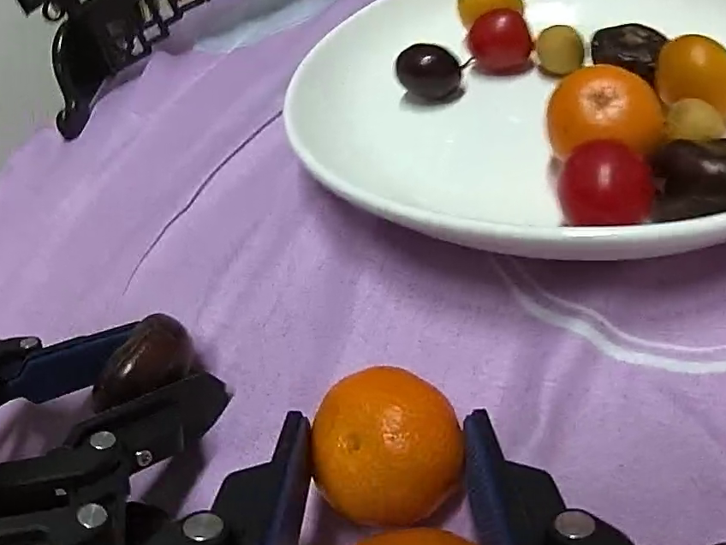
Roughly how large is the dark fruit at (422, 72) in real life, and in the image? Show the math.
Actual size ≈ 2.9 cm
Edge pixels: (395, 72), (461, 72)
Size in pixels = 461 - 395 = 66 px
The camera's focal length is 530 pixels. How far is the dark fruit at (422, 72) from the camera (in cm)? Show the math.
Distance = focal length × actual size / size in pixels = 530 × 2.9 / 66 = 23.3 cm
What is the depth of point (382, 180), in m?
0.201
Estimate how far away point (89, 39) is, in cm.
40.0
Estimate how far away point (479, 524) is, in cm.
9.9
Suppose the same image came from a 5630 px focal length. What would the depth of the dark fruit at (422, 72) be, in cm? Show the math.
Distance = focal length × actual size / size in pixels = 5630 × 2.9 / 66 = 247.4 cm
